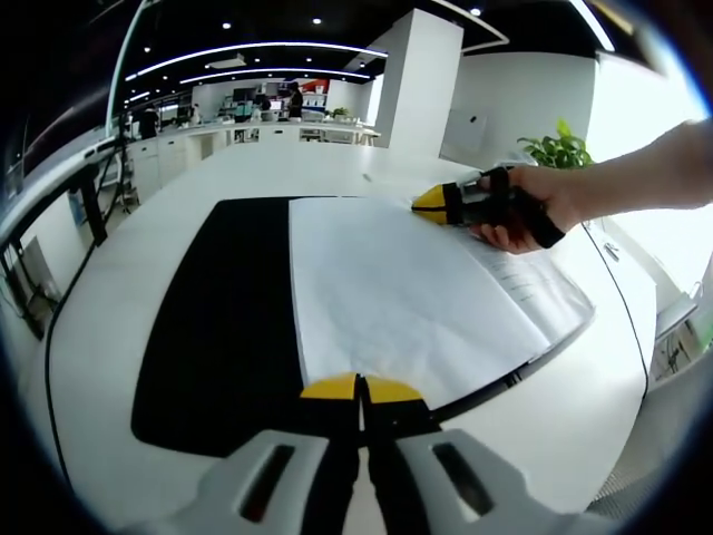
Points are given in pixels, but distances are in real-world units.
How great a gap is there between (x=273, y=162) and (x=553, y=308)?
2.003ft

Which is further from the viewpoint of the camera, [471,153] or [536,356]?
[471,153]

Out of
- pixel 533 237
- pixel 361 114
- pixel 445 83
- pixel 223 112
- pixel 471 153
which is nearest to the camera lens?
pixel 533 237

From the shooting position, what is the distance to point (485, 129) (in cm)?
247.3

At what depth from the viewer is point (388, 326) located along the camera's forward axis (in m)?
0.153

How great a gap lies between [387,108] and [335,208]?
2.885 meters

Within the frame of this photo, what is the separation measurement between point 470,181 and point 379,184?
8.65 inches

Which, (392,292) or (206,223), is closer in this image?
(392,292)

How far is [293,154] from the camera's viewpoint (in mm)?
614

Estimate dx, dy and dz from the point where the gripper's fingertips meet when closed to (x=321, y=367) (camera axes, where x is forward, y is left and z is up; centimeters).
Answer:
(0.7, 2.5, 0.3)

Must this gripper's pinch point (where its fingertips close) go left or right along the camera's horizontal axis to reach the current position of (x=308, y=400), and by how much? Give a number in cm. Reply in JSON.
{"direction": "left", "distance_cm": 2.4}

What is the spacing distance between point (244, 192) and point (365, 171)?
0.295 m

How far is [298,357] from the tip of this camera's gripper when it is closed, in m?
0.042

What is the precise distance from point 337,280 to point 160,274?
0.549ft

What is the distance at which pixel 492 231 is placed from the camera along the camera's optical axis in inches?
9.74

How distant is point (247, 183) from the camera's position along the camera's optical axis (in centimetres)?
36.7

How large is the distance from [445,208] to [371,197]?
0.114m

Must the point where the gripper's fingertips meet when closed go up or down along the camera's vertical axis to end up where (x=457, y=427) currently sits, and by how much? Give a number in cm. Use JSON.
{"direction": "down", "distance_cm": 3.1}

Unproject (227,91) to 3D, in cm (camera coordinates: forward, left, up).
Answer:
(399.1, 334.5, 446.0)

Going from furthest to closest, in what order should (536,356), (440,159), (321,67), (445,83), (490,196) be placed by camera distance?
(321,67) → (445,83) → (440,159) → (490,196) → (536,356)

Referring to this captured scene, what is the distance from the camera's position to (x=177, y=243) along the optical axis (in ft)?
0.651

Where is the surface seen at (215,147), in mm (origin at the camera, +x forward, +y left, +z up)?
(2402, 1920, 1599)

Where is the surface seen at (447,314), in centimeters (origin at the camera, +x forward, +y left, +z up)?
(16.4, -6.5, -3.5)

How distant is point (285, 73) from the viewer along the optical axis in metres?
4.596

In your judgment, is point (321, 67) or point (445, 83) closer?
point (445, 83)

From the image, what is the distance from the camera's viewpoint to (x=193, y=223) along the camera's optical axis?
0.235 metres

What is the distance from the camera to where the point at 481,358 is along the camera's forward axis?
0.134 metres
